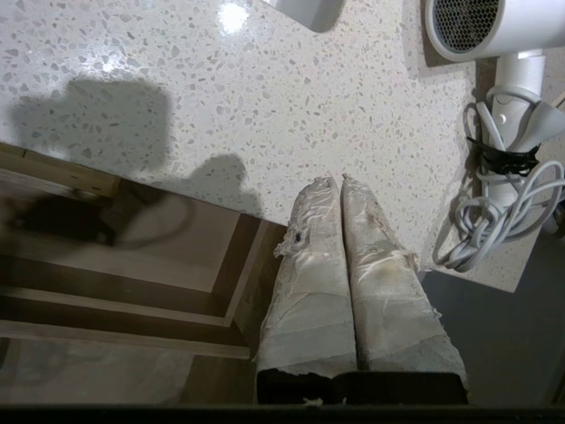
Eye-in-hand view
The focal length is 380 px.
Depth check: which is nearer the camera, the spot at pixel [505, 42] or the spot at pixel [532, 194]? Tell me briefly. The spot at pixel [505, 42] is closer.
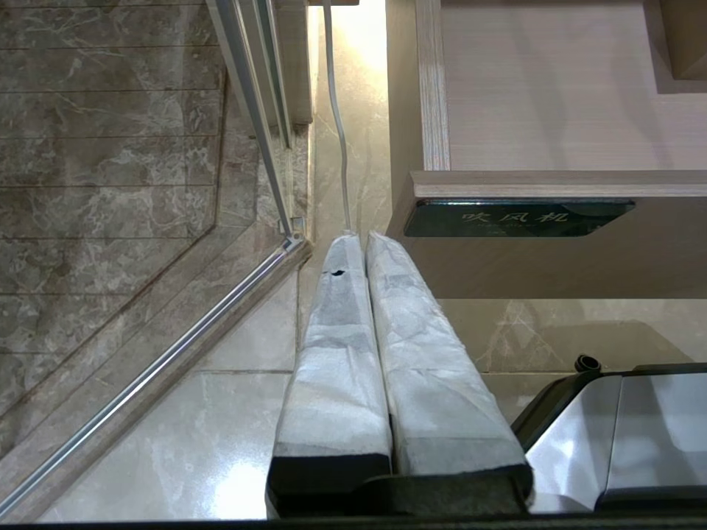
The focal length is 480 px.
Depth check: which is nearer the camera, the spot at pixel [134, 446] or the spot at pixel [641, 454]? Tell me briefly. The spot at pixel [641, 454] is closer.
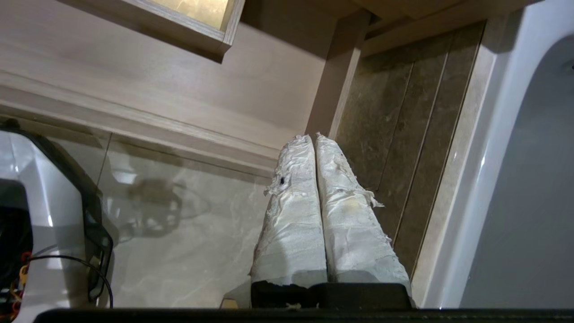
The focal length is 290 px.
Depth check: which is nearer the camera, the spot at pixel [14, 66] or the spot at pixel [213, 230]? Tell me briefly. The spot at pixel [14, 66] is closer.
